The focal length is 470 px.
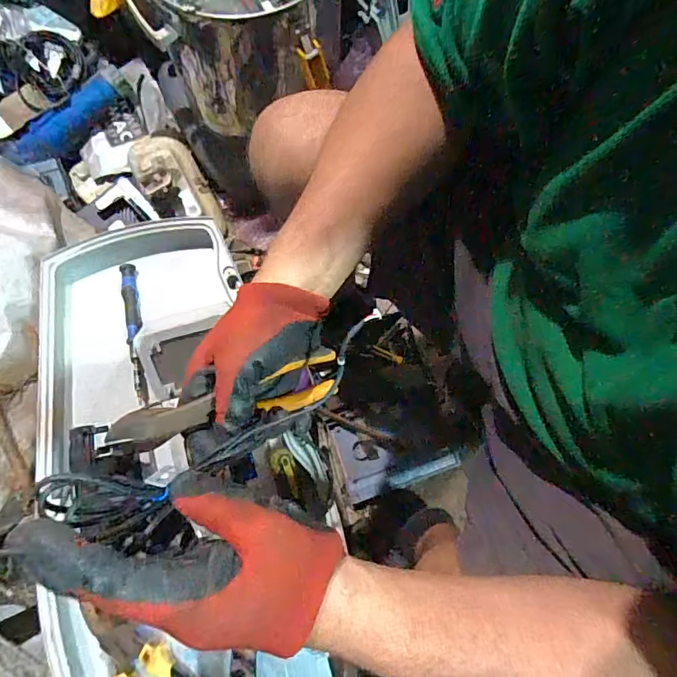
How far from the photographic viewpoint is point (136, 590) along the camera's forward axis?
219 mm

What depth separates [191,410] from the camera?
13.50 inches

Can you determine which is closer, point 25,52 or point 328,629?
point 328,629

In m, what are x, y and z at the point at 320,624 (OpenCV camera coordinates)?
(-0.010, 0.150, 0.245)

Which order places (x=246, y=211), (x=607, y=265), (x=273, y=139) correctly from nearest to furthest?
(x=607, y=265) → (x=273, y=139) → (x=246, y=211)

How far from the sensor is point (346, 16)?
2.415 ft

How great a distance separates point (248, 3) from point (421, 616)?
2.551 feet

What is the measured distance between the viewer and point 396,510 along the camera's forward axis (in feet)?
2.747

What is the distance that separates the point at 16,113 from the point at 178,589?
986mm

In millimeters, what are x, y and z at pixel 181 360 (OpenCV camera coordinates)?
(-169, 23, 503)

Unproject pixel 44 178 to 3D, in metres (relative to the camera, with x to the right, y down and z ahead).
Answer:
(-0.546, -0.296, 0.868)

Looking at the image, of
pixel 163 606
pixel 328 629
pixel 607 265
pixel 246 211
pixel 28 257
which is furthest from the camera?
pixel 246 211

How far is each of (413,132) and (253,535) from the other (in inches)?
12.19

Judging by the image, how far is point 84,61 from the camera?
2.949 ft

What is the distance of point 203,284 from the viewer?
551mm

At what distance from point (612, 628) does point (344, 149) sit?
0.359m

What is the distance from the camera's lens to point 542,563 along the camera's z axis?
418 millimetres

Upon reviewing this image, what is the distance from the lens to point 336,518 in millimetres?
456

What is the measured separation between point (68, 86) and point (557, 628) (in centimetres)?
109.0

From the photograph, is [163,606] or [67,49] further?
[67,49]

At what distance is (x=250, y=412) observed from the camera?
1.099ft

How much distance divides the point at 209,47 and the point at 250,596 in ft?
3.126

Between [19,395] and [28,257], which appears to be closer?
[19,395]
